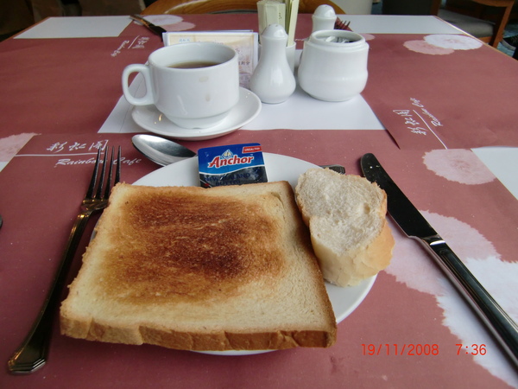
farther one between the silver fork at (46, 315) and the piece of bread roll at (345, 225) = piece of bread roll
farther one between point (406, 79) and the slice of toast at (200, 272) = point (406, 79)
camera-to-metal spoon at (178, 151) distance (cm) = 31.6
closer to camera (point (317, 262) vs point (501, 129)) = point (317, 262)
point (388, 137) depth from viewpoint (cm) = 35.2
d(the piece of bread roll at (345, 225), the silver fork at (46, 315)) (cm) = 16.3
